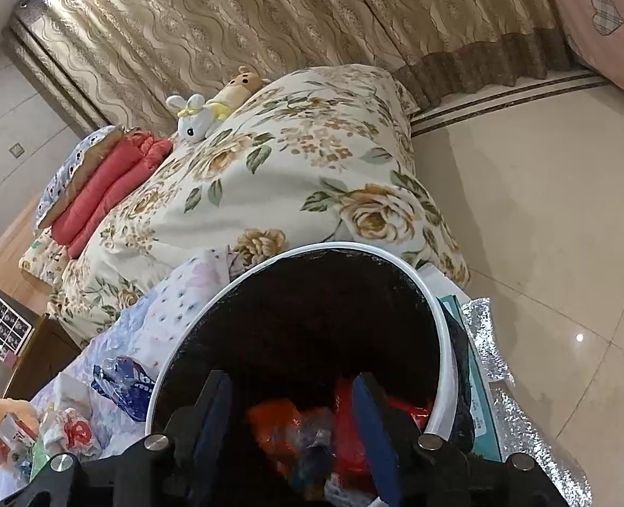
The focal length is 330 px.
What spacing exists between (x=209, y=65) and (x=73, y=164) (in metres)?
0.90

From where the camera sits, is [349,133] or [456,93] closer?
[349,133]

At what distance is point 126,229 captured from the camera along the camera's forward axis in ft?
2.77

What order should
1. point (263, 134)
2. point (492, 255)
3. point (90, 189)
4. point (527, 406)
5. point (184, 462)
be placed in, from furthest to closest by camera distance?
point (90, 189) → point (492, 255) → point (263, 134) → point (527, 406) → point (184, 462)

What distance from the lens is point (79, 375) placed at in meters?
0.41

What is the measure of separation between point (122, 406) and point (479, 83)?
182.3cm

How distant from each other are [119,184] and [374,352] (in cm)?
119.7

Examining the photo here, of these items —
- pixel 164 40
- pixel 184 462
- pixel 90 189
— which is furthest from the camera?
pixel 164 40

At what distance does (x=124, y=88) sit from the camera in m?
1.56

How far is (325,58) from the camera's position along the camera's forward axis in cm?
141.5

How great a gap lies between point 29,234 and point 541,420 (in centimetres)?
210.0

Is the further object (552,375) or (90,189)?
(90,189)

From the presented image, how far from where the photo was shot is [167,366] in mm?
221

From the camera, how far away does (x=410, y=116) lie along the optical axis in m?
1.46

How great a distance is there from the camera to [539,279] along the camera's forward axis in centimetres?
62.2

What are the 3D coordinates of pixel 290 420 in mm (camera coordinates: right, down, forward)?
(-15, 129, 233)

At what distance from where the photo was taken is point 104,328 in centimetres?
108.1

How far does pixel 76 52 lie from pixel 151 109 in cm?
71.0

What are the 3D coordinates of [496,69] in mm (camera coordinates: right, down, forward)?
(927, -944, 1282)

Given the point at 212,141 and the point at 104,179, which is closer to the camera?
the point at 212,141

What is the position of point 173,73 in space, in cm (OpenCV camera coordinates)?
(-73.4, -102.7, 153.5)

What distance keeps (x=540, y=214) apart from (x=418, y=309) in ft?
2.65

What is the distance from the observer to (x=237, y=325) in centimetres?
25.6
